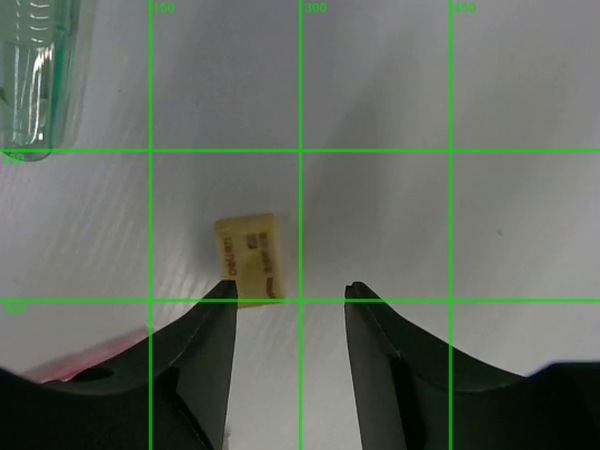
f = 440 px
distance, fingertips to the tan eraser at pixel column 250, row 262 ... 2.2 centimeters
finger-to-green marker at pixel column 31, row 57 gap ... 11.1 centimeters
